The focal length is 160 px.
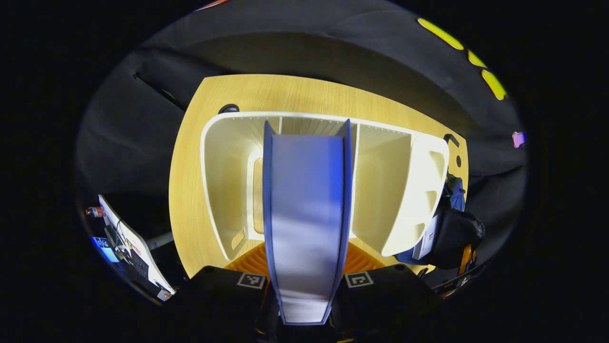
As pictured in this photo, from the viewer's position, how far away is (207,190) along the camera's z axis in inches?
5.55

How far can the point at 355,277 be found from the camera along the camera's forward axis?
0.210 ft

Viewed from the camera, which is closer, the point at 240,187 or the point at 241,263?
the point at 241,263

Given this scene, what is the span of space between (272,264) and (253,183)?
0.257 meters

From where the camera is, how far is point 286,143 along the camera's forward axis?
0.249 ft

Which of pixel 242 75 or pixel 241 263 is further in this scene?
pixel 242 75

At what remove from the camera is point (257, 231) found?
305mm

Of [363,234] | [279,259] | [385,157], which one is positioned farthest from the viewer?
[363,234]

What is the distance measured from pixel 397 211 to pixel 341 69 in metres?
0.359

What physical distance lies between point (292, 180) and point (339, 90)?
0.378m

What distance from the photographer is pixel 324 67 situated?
0.278m

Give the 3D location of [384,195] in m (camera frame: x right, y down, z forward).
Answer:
(0.132, 0.041, 0.220)

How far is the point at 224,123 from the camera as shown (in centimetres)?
13.5

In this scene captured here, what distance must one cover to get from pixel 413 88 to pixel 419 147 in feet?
0.883

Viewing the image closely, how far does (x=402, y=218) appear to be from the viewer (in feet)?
0.595

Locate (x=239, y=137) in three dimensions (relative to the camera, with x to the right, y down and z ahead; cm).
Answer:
(-9.0, -5.7, 19.1)

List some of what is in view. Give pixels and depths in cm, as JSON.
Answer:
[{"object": "blue-covered book", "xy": [304, 214], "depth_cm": 7.5}, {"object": "white bookshelf", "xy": [228, 157], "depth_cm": 20.2}]

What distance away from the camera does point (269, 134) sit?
0.074 m
